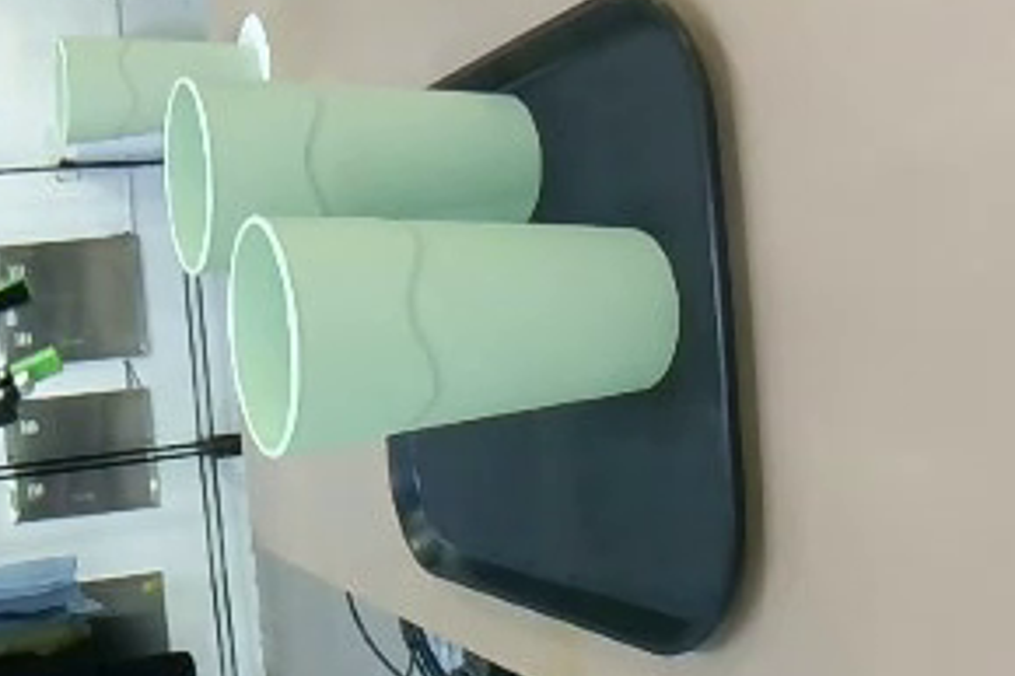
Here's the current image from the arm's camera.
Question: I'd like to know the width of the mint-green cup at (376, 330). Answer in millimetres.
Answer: about 72 millimetres

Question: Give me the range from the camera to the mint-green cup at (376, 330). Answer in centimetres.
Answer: about 42.5 centimetres

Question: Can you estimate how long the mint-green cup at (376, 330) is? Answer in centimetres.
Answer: about 17.2 centimetres

